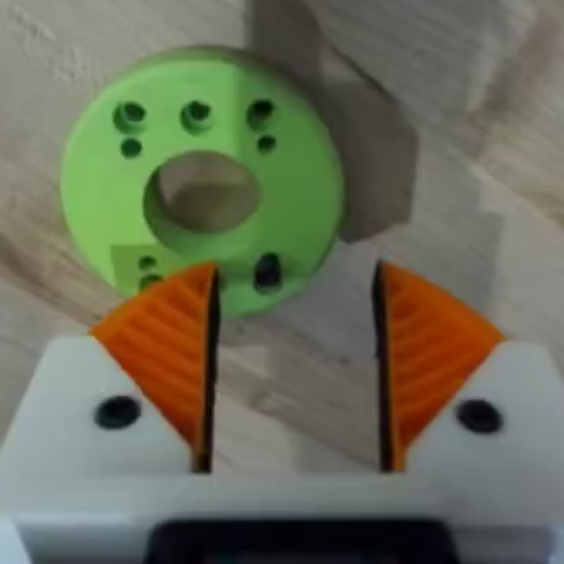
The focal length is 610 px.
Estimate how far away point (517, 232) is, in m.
0.22
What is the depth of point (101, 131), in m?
0.18
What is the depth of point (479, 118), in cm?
20.2
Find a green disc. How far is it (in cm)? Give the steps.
Position in the image: (198, 103)
Edge pixels: (66, 150), (340, 206)
Size in pixels = sqrt((340 - 66)^2 + (206 - 150)^2) = 280 px
Physical size: about 8.4 cm
Distance = focal length * physical size / size in pixels = 610 * 8.4 / 280 = 18.3 cm
